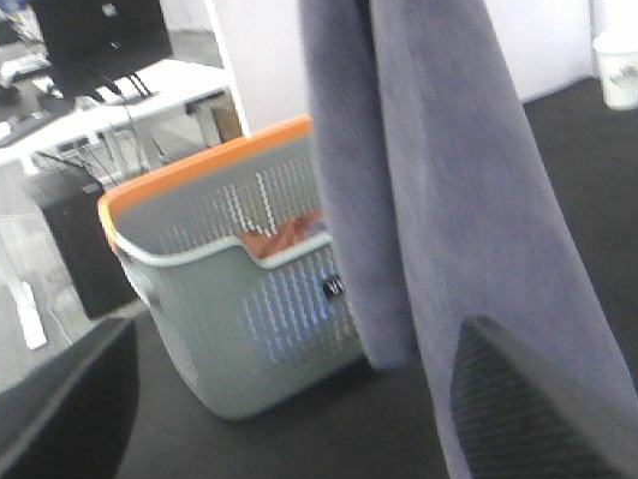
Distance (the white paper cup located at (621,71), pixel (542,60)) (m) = 0.2
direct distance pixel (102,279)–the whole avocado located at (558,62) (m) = No whole avocado in this image
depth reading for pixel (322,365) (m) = 0.6
